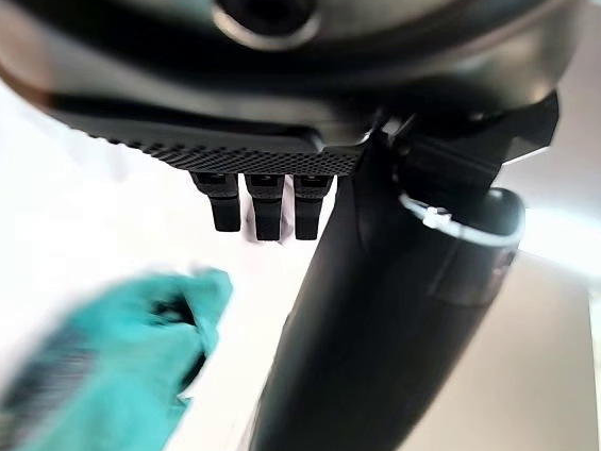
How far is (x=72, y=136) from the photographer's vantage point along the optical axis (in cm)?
21.8

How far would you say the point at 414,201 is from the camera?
65mm

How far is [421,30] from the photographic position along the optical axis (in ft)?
0.153

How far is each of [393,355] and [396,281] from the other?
0.018 meters

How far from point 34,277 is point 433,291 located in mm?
213

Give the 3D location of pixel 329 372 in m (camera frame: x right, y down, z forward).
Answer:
(0.007, 0.034, 0.074)

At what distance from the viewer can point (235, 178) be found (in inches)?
4.96

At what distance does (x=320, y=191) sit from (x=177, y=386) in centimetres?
32.0

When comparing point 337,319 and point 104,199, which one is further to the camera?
point 104,199

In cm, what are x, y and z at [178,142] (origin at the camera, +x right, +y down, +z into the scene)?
(-2.5, -1.7, 6.8)

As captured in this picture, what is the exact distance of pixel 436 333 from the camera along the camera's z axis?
0.065m

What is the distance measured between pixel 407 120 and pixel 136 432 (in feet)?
1.158

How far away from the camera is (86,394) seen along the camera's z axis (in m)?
0.219

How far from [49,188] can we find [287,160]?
0.191 m

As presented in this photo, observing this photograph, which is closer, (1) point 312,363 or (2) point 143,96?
(2) point 143,96

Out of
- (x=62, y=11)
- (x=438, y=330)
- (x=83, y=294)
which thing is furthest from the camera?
(x=83, y=294)

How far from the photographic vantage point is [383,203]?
6.6cm

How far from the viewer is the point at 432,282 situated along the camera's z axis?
6.2cm

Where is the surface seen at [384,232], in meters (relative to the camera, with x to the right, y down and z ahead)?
(0.017, 0.001, 0.064)

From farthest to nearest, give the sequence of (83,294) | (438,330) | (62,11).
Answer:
(83,294) → (438,330) → (62,11)

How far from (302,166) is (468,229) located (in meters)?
0.043

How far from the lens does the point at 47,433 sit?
7.74 inches
